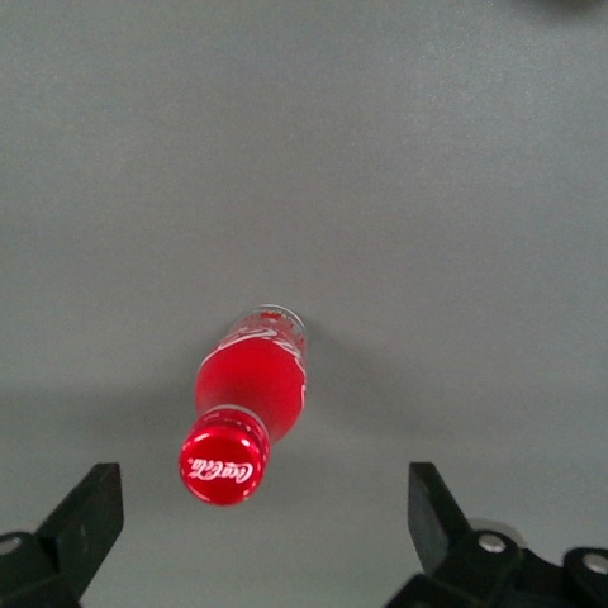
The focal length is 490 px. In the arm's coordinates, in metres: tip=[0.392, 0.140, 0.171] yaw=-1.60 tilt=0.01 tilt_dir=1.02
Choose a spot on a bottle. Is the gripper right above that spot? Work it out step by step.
Bottle: at (250, 383)
Where the gripper would land: (260, 471)
Gap right in the image ~ -0.007 m
Gap up in the image ~ 0.016 m
Image right, in the arm's axes = (cos(yaw), sin(yaw)) = (cos(-1.60), sin(-1.60)) = (-0.029, -1.000)
Image up, in the arm's axes = (-sin(yaw), cos(yaw)) = (1.000, -0.029)
Move = gap right * image right + gap up * image up = -0.007 * (-0.029, -1.000) + 0.016 * (1.000, -0.029) = (0.016, 0.007) m
Target = tip + move = (0.392, 0.140) + (0.016, 0.007) = (0.408, 0.147) m
Distance to move = sqrt(0.016**2 + 0.007**2) = 0.017 m
Lined up (within 0.02 m)? 0.017 < 0.02, so yes
